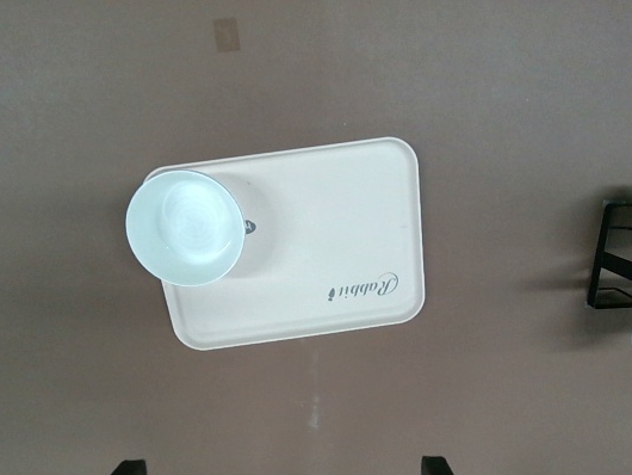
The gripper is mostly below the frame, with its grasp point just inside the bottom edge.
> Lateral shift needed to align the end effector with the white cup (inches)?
Approximately 5.2 inches to the left.
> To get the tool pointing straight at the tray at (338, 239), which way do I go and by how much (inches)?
Needs 1.4 inches to the right and 3.5 inches up to point at the tray.
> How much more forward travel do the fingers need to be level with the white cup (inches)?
Still 13.9 inches.
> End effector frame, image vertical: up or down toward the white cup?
Up, as the camera sees it.
